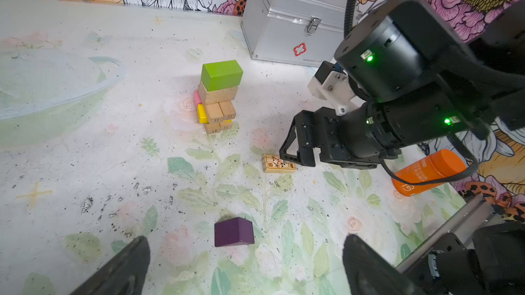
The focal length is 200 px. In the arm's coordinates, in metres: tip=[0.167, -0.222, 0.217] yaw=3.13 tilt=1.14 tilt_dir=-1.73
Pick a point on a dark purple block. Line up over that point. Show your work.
Dark purple block: pixel (234, 230)
Where the gripper would land: (196, 281)
Gap right in the image ≈ 0.040 m
Gap up in the image ≈ 0.052 m
Image right, in the arm's axes = (cos(yaw), sin(yaw)) = (cos(3.13), sin(3.13)) = (-1.000, 0.012)
Image up, in the arm's axes = (-sin(yaw), cos(yaw)) = (-0.012, -1.000)
Move = gap right × image right + gap up × image up = 0.040 × (-1.000, 0.012) + 0.052 × (-0.012, -1.000) = (-0.041, -0.052) m
New position = tip + move = (0.167, -0.222) + (-0.041, -0.052) = (0.126, -0.274) m
Length of the move = √((-0.041)² + (-0.052)²) = 0.066 m
Lined up to begin with (within 0.02 m)? 0.066 ≥ 0.02, so no
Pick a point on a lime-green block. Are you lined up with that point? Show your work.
Lime-green block: pixel (222, 75)
Where the gripper would land: (196, 281)
Gap right in the image ≈ -0.007 m (measured parallel to the ground, though from here the point appears right of the landing spot)
Gap up in the image ≈ 0.242 m
Image right, in the arm's axes = (cos(yaw), sin(yaw)) = (cos(3.13), sin(3.13)) = (-1.000, 0.012)
Image up, in the arm's axes = (-sin(yaw), cos(yaw)) = (-0.012, -1.000)
Move = gap right × image right + gap up × image up = -0.007 × (-1.000, 0.012) + 0.242 × (-0.012, -1.000) = (0.004, -0.242) m
New position = tip + move = (0.167, -0.222) + (0.004, -0.242) = (0.171, -0.464) m
Length of the move = √(0.004² + (-0.242)²) = 0.242 m
Lined up (within 0.02 m)? 0.242 ≥ 0.02, so no
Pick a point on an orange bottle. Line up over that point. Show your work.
Orange bottle: pixel (441, 165)
Where the gripper would land: (196, 281)
Gap right in the image ≈ 0.401 m
Gap up in the image ≈ 0.158 m
Image right, in the arm's axes = (cos(yaw), sin(yaw)) = (cos(3.13), sin(3.13)) = (-1.000, 0.012)
Image up, in the arm's axes = (-sin(yaw), cos(yaw)) = (-0.012, -1.000)
Move = gap right × image right + gap up × image up = 0.401 × (-1.000, 0.012) + 0.158 × (-0.012, -1.000) = (-0.403, -0.153) m
New position = tip + move = (0.167, -0.222) + (-0.403, -0.153) = (-0.236, -0.375) m
Length of the move = √((-0.403)² + (-0.153)²) = 0.431 m
Lined up to begin with (within 0.02 m)? 0.431 ≥ 0.02, so no
